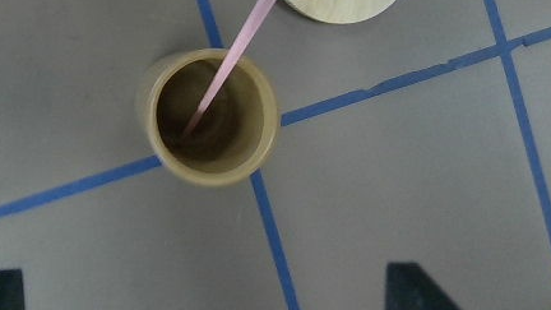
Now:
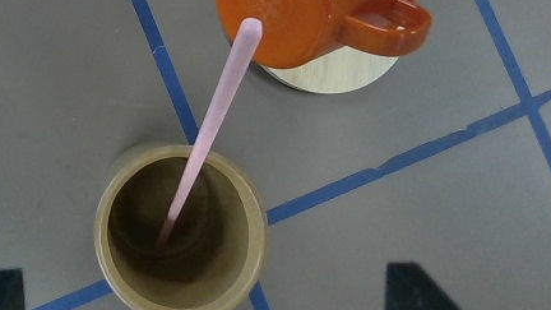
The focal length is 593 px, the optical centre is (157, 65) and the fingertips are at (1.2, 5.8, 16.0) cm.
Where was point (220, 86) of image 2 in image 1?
[261, 0]
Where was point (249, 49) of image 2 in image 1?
out of view
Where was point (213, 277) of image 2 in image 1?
[230, 156]
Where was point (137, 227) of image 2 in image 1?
[168, 119]
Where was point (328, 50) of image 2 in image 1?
out of view
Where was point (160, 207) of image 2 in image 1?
[188, 105]
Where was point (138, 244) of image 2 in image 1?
[167, 133]
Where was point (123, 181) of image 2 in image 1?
[169, 75]
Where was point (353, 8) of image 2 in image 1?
out of view
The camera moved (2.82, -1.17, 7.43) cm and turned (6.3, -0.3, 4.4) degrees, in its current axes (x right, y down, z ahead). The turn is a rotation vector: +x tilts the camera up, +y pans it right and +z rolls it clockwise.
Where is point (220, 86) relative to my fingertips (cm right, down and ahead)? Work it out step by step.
Match in image 1: (261, 0)
Lens distortion: small
Corrected for the turn = (261, 0) rotated by (-6.3, 0.3, -4.4) degrees = (261, 58)
Shift in x = 261 - 220 = 41 px
Pixels from centre = 261 - 157 = 104 px
Depth = (focal length × move right - pixels from centre × move ahead) / shift = (593 × 2.82 - 104 × 7.43) / 41 = (1672.26 - 772.72) / 41 = 899.54 / 41 = 21.9 cm
Right of the camera = (x - centre x) × depth / focal length = (220 - 157) × 21.9 / 593 = 2.3 cm
Down from the camera = (y - centre y) × depth / focal length = (86 - 65) × 21.9 / 593 = 0.8 cm
From the fingertips = (right, down, depth) - fingertips = (2.3, 0.8, 21.9) - (1.2, 5.8, 16.0) = (1.1, -5.0, 5.9) cm
Between the fingers? no
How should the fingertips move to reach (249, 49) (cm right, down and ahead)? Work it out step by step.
Match in image 1: out of view, so can't triangulate
Estimated depth ≈ 20.5 cm
Right of the camera = (x - centre x) × depth / focal length = (249 - 157) × 20.5 / 593 = 3.2 cm
Down from the camera = (y - centre y) × depth / focal length = (49 - 65) × 20.5 / 593 = -0.6 cm
From the fingertips = (right, down, depth) - fingertips = (3.2, -0.6, 20.5) - (1.2, 5.8, 16.0) = (2.0, -6.4, 4.5) cm
Between the fingers? no
